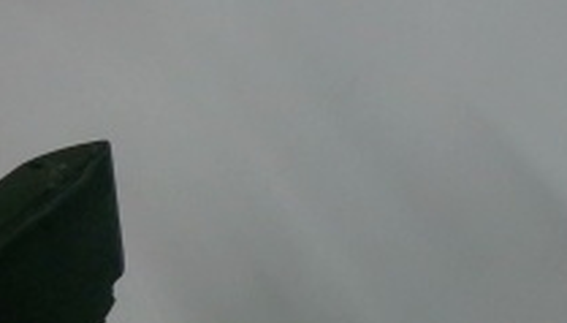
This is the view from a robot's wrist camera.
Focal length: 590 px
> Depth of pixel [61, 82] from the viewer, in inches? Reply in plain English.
From where the picture was taken, pixel [61, 82] is about 9.2in away.
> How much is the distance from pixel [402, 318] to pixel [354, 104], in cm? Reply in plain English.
Measured point to point, pixel [402, 318] and pixel [354, 104] are 8.1cm apart.
